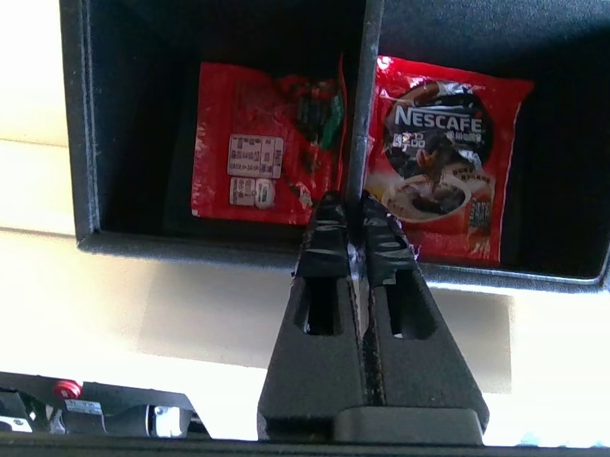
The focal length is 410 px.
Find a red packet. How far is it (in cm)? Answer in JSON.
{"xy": [259, 146], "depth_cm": 16.6}
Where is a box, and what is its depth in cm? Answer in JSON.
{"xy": [88, 127], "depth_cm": 11.9}
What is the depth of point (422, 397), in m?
0.065
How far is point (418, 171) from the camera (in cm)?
16.0
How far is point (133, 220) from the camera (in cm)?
14.4
